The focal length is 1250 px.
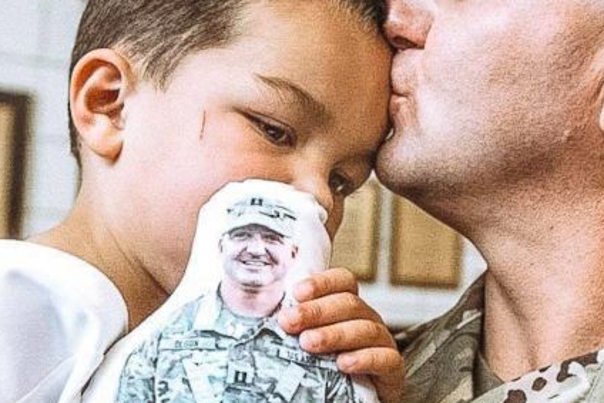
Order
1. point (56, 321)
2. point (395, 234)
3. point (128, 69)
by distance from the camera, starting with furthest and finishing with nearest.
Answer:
point (395, 234) → point (128, 69) → point (56, 321)

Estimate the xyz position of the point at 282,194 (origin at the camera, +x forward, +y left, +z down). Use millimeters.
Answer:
(934, 14, -5)

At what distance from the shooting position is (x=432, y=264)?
291 centimetres

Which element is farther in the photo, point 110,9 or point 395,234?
point 395,234

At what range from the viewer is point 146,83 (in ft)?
3.57

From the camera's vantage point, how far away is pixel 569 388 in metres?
1.10

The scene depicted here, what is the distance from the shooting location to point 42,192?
251 cm

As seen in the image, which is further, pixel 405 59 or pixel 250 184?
pixel 405 59

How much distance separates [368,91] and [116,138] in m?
0.23

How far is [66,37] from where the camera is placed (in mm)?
2536

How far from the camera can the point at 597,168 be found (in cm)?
121

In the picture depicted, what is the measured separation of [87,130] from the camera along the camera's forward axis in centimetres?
111

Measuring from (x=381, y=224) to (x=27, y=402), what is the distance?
201 cm

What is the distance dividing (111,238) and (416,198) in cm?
34

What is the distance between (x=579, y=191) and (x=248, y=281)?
0.46 meters

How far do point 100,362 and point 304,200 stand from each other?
0.19m

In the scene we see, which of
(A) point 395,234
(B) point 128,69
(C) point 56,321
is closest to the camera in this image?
(C) point 56,321

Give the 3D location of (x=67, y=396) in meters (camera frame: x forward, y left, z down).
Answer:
(0.89, 0.17, 0.14)

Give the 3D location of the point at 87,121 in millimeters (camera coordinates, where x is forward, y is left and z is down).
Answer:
(1111, 188, -69)

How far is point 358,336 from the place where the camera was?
910 millimetres

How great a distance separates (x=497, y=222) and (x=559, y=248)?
2.7 inches

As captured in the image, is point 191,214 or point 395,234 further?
point 395,234

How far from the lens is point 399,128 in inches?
47.2
